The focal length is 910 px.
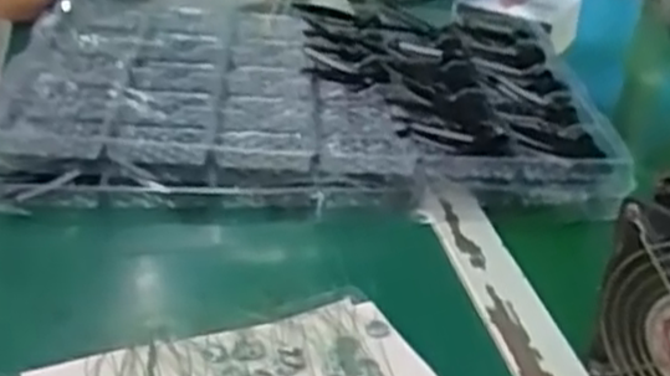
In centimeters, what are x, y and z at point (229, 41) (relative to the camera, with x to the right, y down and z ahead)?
(-9.4, -13.1, 82.2)

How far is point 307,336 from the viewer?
46.0cm

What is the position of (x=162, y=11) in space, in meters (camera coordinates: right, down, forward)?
(-0.168, -0.172, 0.897)

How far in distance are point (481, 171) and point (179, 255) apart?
21.6 centimetres

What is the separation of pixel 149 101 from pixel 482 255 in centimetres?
29.6

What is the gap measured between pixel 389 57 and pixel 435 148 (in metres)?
0.157

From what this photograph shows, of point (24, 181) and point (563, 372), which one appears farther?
point (24, 181)

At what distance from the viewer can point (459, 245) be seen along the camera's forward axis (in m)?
0.590

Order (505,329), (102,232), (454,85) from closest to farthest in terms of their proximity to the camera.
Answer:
(505,329), (102,232), (454,85)

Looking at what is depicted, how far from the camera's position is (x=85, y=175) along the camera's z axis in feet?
1.977

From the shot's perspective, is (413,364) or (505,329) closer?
(413,364)

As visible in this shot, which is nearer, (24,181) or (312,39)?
(24,181)

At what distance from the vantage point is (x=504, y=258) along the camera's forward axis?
58.0cm

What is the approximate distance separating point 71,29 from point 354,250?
0.369 meters

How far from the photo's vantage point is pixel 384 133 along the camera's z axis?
660 mm

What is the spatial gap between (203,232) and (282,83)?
0.566ft

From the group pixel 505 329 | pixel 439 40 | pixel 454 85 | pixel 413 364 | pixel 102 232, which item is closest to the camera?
pixel 413 364

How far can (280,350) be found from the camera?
0.457 metres

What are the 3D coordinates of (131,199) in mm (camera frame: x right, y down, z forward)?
(-136, 8, 607)

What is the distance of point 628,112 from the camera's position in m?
1.283

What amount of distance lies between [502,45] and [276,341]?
1.578ft

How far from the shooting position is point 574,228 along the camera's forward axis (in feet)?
2.091

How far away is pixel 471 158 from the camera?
2.066ft
